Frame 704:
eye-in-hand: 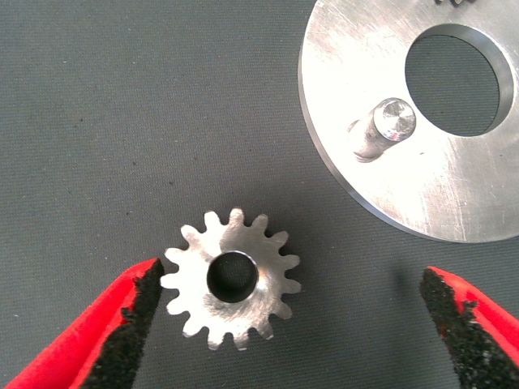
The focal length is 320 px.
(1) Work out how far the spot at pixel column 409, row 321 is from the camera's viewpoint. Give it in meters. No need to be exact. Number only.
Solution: 0.12
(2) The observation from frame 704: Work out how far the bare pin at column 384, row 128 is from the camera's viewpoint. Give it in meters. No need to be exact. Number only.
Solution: 0.10
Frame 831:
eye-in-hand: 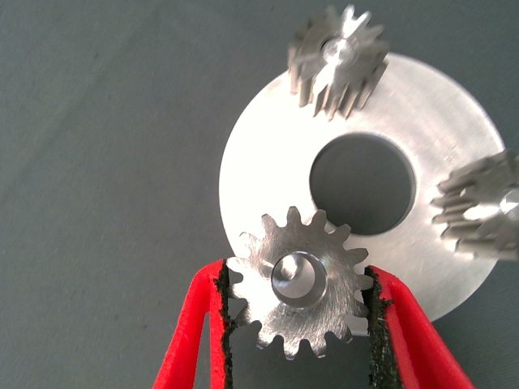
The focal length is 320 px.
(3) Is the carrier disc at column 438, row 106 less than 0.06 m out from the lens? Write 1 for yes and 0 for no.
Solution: 0
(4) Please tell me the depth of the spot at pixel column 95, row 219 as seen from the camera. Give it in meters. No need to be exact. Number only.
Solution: 0.16
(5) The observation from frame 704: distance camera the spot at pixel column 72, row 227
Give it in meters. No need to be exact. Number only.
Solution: 0.11
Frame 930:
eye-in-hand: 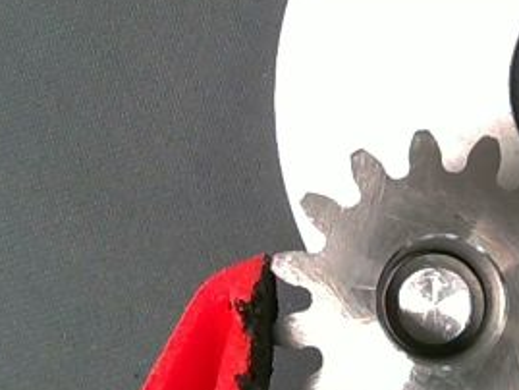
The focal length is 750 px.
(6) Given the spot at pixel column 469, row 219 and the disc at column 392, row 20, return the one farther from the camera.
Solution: disc at column 392, row 20
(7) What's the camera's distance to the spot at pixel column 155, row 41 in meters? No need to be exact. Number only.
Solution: 0.15
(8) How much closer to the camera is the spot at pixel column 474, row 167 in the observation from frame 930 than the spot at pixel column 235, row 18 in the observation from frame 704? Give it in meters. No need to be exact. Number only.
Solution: 0.04
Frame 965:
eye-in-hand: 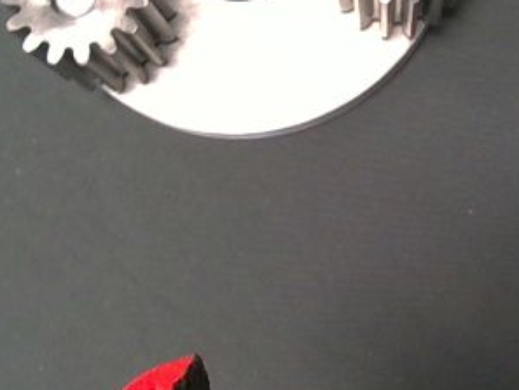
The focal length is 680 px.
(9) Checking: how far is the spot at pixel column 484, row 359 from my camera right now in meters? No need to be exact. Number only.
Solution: 0.20
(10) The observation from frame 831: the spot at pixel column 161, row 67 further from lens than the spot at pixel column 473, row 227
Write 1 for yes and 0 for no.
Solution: 1
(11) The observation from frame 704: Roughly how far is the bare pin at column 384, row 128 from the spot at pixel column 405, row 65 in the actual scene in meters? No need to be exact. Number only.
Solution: 0.06
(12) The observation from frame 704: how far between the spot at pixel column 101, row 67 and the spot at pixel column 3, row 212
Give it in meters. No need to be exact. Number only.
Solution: 0.06
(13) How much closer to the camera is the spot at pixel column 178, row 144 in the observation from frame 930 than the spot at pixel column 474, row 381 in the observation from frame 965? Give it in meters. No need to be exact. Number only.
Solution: 0.05
